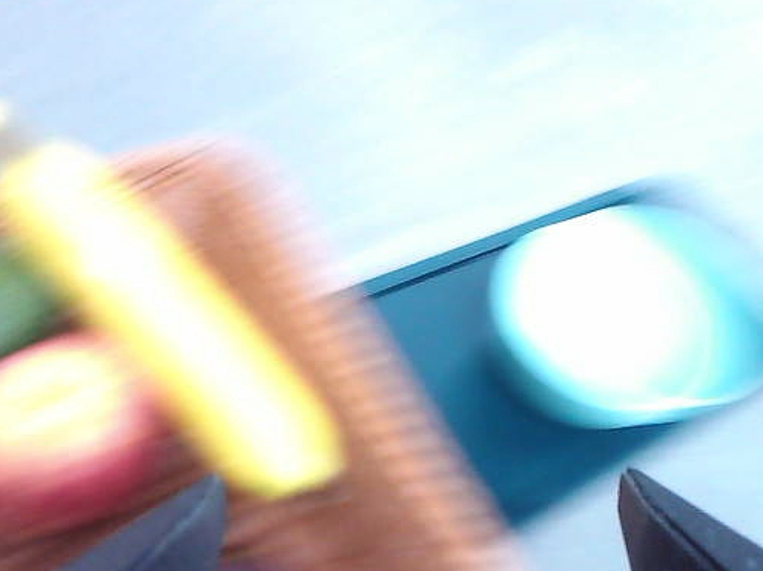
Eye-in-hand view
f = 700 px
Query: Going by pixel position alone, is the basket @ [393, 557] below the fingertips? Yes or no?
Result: Yes
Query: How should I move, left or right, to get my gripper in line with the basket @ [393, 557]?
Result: left
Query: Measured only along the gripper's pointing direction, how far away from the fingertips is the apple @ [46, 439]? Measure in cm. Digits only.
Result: 10.5
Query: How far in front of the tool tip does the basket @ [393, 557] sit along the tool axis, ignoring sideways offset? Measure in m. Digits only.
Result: 0.130
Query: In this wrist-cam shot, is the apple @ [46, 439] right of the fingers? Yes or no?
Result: No
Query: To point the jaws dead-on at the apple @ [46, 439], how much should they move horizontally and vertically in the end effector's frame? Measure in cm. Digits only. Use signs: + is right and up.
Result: [-13.0, -5.0]
